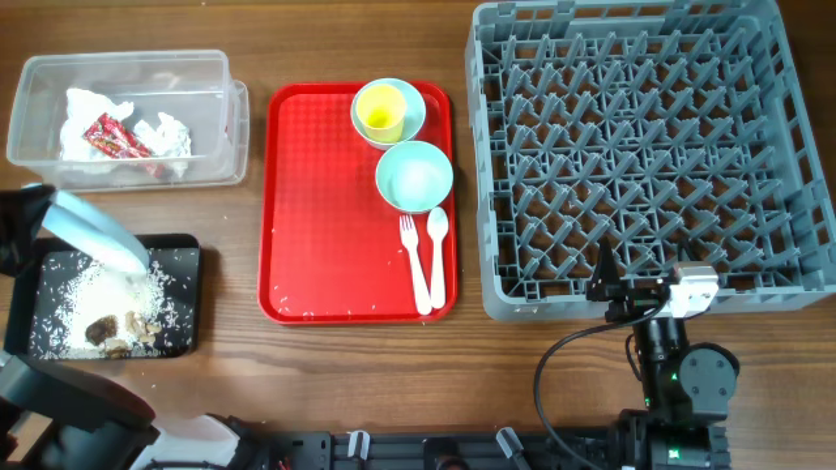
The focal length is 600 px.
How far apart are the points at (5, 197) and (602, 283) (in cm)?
68.1
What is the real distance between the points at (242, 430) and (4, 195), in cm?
37.5
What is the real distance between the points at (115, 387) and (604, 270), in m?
0.519
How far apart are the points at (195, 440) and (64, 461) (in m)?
0.168
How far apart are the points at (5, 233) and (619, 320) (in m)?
0.692
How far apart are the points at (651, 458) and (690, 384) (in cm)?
10.5
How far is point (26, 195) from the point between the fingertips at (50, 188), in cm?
2.7
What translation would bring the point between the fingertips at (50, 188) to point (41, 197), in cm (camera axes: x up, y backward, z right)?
-1.3, 3.0, 0.8
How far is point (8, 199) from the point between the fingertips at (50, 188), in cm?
4.6
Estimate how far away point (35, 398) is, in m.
0.401
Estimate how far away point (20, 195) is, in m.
0.676
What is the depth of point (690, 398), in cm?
58.6
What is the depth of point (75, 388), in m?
0.417
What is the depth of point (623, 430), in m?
0.704
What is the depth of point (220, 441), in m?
0.640
